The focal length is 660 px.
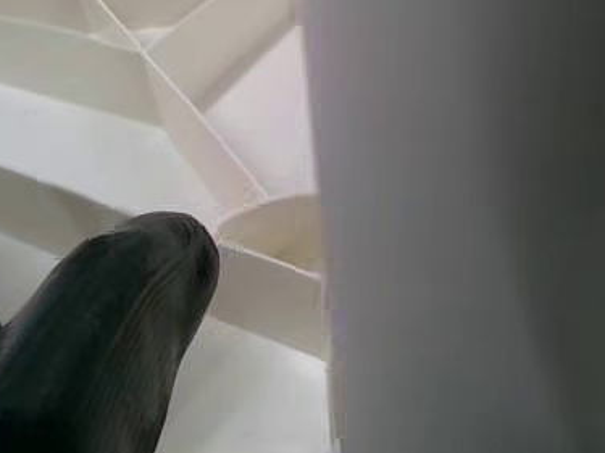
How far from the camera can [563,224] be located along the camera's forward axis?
51 millimetres

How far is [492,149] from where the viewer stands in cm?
6.5

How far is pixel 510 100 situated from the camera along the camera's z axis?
60mm

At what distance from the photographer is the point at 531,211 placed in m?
0.05

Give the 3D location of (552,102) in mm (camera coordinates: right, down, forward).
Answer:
(19, -9, 47)

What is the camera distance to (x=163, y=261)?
7.6cm

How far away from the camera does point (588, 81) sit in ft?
0.15

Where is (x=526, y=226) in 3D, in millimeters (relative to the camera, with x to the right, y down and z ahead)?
(19, 0, 53)

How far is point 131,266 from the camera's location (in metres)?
0.07

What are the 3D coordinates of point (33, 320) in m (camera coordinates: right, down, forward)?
(-0.025, 0.009, 0.063)

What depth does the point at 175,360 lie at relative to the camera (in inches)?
3.30

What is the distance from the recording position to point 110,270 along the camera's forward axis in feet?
0.23
